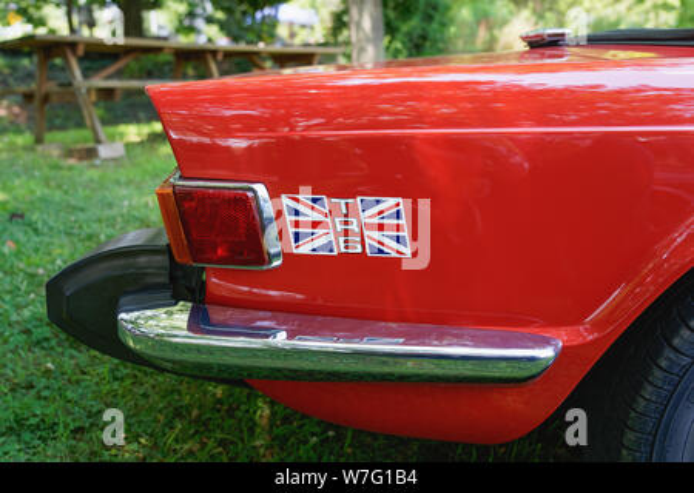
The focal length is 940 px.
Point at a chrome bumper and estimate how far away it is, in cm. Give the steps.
Pixel: (326, 345)
Edge pixels: (119, 336), (554, 358)
Size in the image = √((554 − 119)² + (358 − 336)²) = 436 px
True size ≈ 56.2 cm
Distance = focal length × true size ÷ size in the image = 940 × 56.2 ÷ 436 = 121.2 cm
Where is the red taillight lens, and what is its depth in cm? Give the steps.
Pixel: (221, 225)
Edge pixels: (175, 187), (267, 262)
Size in the image = √((267 − 175)² + (262 − 187)²) = 119 px
True size ≈ 15.7 cm
Distance = focal length × true size ÷ size in the image = 940 × 15.7 ÷ 119 = 124.0 cm
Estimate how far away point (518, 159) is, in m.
1.166
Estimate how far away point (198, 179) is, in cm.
123.1
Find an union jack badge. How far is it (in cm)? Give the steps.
Pixel: (384, 227)
Edge pixels: (372, 197), (395, 256)
Size in the image = √((395 − 372)² + (256 − 197)²) = 63 px
True size ≈ 8.0 cm
Distance = focal length × true size ÷ size in the image = 940 × 8.0 ÷ 63 = 119.4 cm
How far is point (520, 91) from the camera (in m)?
1.172
